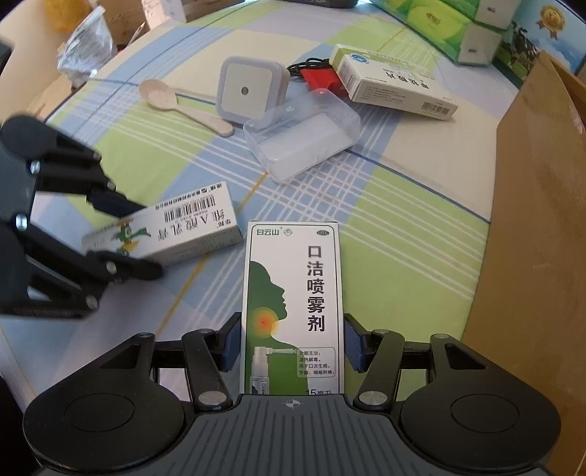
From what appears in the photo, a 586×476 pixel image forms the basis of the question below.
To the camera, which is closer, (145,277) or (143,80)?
(145,277)

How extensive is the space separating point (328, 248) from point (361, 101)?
0.148 meters

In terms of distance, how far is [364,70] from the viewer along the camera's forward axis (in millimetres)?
191

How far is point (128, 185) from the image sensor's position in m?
0.215

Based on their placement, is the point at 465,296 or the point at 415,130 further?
the point at 415,130

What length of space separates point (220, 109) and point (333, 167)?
0.396ft

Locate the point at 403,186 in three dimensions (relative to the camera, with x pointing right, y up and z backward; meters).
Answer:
(0.091, 0.055, -0.207)

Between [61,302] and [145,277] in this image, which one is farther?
[145,277]

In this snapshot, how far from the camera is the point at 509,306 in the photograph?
118 millimetres

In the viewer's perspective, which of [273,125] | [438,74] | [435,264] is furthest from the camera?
[438,74]

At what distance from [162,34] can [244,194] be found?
1.369 ft

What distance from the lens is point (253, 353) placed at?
4.81 inches

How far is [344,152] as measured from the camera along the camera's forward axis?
220 millimetres

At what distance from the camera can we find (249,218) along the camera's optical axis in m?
0.200

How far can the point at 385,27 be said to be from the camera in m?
0.314

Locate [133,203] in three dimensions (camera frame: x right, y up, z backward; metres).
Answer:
(-0.114, 0.036, -0.171)

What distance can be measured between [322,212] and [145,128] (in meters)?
0.211

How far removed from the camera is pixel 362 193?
20.5cm

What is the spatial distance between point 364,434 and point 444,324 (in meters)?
0.155

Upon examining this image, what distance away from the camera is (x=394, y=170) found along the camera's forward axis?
212 millimetres

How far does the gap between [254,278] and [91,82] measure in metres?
0.469

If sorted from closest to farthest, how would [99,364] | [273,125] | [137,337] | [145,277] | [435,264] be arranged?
1. [99,364]
2. [137,337]
3. [145,277]
4. [435,264]
5. [273,125]

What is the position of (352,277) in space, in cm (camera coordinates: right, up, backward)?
(4.0, -1.6, -18.3)
